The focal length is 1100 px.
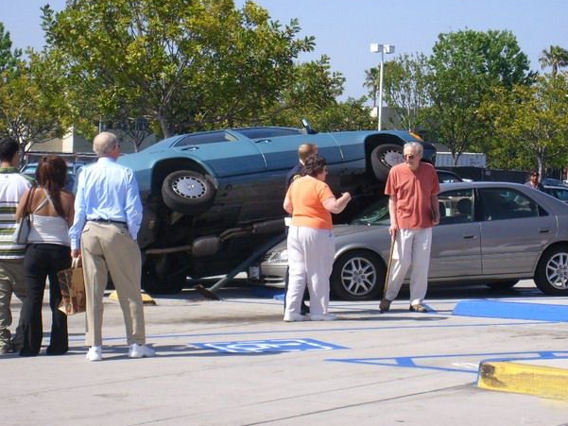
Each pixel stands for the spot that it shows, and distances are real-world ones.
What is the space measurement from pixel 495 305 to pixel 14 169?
511 cm

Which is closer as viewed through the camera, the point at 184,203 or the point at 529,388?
the point at 529,388

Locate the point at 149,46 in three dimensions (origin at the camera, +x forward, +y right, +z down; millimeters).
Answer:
(32155, -3929, -4871)

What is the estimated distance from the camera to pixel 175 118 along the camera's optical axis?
34380mm

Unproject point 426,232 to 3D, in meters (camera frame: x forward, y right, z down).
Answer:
(11.64, 1.52, 0.21)

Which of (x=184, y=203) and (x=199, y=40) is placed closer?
(x=184, y=203)

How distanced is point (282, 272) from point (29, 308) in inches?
187

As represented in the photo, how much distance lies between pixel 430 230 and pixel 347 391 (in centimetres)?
480

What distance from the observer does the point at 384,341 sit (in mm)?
9504

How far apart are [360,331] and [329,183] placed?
4184 mm

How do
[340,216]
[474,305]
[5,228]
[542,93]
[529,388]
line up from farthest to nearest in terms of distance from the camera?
[542,93], [340,216], [474,305], [5,228], [529,388]

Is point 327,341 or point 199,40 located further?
point 199,40

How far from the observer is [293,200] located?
35.9 feet

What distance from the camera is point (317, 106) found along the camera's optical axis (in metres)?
35.7

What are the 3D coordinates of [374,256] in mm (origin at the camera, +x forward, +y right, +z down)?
(12950, 1072, 514)

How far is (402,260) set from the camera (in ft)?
38.1

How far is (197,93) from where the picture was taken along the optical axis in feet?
110

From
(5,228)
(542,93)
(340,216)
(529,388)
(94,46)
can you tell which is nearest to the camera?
(529,388)

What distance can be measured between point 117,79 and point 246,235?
19.8 meters

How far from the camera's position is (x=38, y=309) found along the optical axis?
871 cm

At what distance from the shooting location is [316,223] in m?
10.8

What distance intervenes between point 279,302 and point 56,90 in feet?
75.6

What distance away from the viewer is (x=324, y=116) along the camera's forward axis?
62.0 metres
